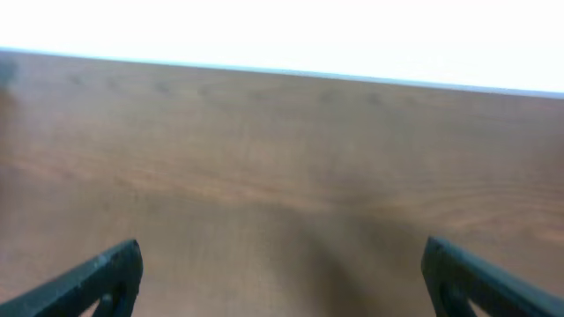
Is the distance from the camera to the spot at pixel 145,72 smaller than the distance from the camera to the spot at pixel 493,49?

no

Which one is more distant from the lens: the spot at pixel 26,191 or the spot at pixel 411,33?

the spot at pixel 411,33

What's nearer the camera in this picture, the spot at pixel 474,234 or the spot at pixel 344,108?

the spot at pixel 474,234

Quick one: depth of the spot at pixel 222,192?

40.3 cm

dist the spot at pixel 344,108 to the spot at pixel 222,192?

28.0 cm

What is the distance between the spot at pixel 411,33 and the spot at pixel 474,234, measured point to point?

37.2 cm

